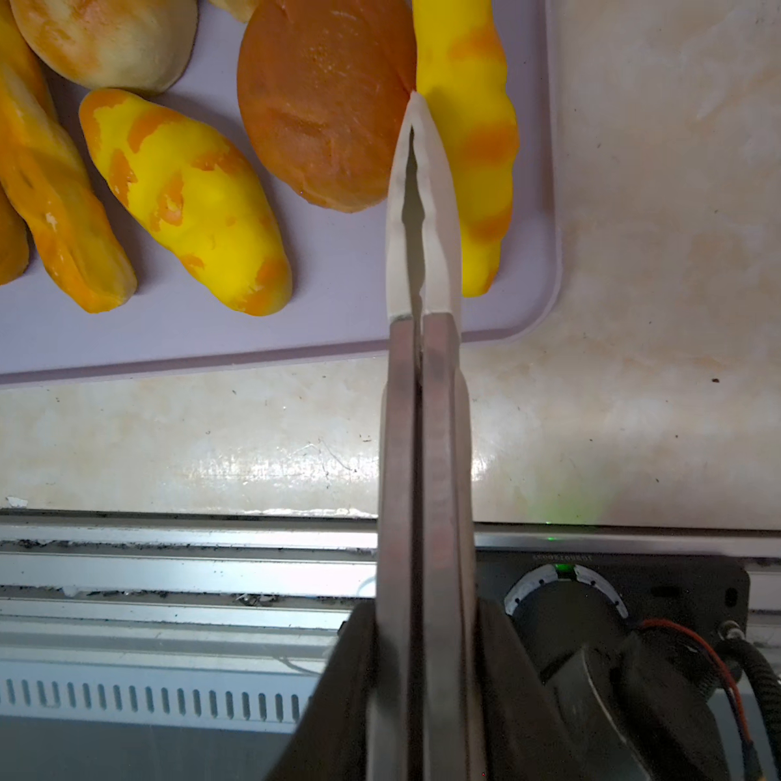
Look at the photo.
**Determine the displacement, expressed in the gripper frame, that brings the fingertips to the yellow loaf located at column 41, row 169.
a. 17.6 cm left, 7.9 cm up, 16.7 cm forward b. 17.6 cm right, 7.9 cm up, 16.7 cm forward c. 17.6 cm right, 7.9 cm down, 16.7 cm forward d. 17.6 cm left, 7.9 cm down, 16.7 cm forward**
a

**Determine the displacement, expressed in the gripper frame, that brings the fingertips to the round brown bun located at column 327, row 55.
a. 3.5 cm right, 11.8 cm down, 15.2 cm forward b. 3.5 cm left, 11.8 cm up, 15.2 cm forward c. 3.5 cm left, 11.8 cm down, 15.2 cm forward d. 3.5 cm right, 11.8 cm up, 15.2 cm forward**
b

